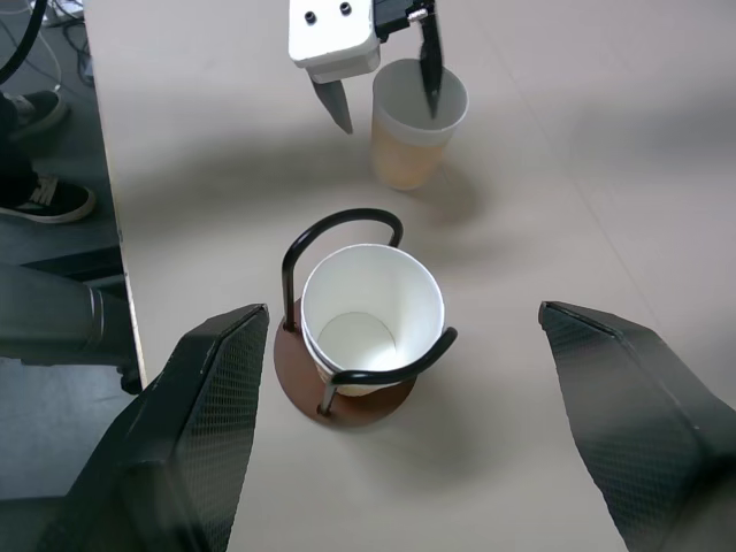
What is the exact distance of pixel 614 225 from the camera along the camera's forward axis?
401 mm

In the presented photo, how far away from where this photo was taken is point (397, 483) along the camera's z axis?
0.294 metres

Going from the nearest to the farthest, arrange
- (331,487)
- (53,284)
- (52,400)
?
(331,487) → (53,284) → (52,400)

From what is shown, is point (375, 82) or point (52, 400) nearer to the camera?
point (375, 82)

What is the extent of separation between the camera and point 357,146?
394 mm

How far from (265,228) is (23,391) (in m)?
0.944

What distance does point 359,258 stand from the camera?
24.7cm

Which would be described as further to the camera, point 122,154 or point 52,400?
point 52,400

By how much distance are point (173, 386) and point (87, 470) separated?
14 millimetres

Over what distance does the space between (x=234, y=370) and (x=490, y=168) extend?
37.2cm

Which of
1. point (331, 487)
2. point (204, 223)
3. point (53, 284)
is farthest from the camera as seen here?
point (53, 284)

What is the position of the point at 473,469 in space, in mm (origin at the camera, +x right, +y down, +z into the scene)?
(75, 130, 303)

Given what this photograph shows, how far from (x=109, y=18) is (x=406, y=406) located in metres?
0.446

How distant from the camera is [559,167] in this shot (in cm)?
41.8

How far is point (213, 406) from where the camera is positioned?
6.9 cm

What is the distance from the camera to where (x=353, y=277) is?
26.9 cm

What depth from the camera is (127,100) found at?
39.4 centimetres

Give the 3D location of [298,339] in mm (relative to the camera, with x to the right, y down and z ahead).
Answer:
(-44, 44, 318)

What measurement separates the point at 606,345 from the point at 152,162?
37.7cm

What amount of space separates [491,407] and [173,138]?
0.332m

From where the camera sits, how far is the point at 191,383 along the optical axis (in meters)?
0.067

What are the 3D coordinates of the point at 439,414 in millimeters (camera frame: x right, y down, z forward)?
(54, 96, 314)

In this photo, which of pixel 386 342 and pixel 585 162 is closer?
pixel 386 342
